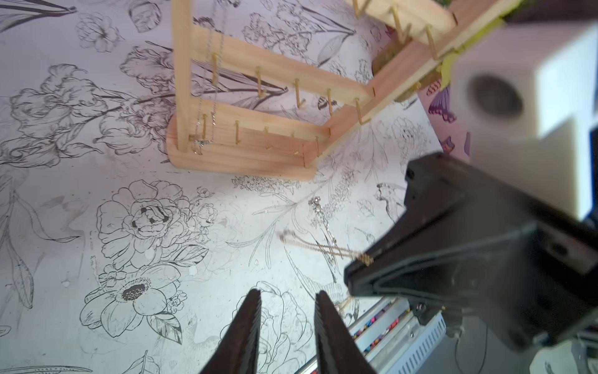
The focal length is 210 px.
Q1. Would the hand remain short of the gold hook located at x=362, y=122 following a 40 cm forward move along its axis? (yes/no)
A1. No.

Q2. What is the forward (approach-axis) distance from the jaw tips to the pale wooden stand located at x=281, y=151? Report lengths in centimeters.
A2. Along where the gripper points, the separation between its tips and the pale wooden stand located at x=281, y=151 is 29.7 cm.

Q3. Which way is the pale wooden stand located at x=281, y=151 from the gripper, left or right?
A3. For alignment with the pale wooden stand located at x=281, y=151, the direction of travel is left.

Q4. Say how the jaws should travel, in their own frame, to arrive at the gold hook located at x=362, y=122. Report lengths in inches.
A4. The fingertips will meet the gold hook located at x=362, y=122 after a gripper-frame move of 3.7 in right, 1.3 in up and 8.2 in forward.

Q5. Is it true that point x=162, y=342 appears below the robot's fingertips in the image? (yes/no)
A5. Yes.

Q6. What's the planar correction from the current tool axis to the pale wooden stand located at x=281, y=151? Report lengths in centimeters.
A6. In the tool frame, pointing the fingers straight at the pale wooden stand located at x=281, y=151 calls for a shift of 1.4 cm left and 3.3 cm down.

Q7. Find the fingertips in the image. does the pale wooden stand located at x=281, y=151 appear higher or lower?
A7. In the image, the pale wooden stand located at x=281, y=151 appears higher than the fingertips.

